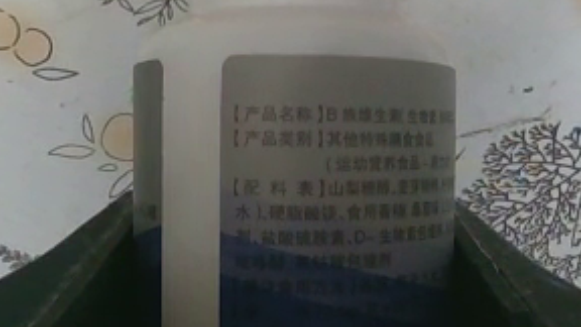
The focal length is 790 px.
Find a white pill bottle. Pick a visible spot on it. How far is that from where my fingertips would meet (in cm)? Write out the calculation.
Where the fingertips would meet: pixel (295, 214), depth ≈ 14.9 cm
White pill bottle: pixel (293, 105), depth ≈ 10.2 cm
Ahead = object depth − fingertip depth = 10.2 − 14.9 = -4.7 cm
Right of the fingertips ≈ 0.0 cm
Down from the fingertips ≈ -2.0 cm
Distance = √(ahead² + right² + down²) = √((-4.7)² + 0.0² + (-2.0)²) = 5.1 cm
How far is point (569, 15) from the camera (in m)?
0.18
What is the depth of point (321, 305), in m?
0.10
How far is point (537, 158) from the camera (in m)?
0.20
